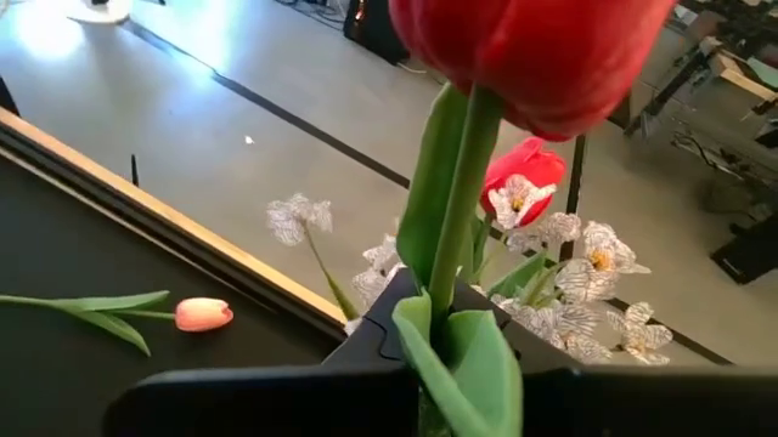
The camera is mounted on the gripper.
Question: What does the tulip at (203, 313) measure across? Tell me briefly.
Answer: Measured across, the tulip at (203, 313) comes to 0.031 m.

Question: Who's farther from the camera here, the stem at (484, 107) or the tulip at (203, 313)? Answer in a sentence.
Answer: Ranking the stem at (484, 107) and the tulip at (203, 313) by depth, the farther comes out as the tulip.

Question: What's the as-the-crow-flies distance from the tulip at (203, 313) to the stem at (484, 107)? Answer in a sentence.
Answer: The direct distance between the tulip at (203, 313) and the stem at (484, 107) works out to 0.382 m.

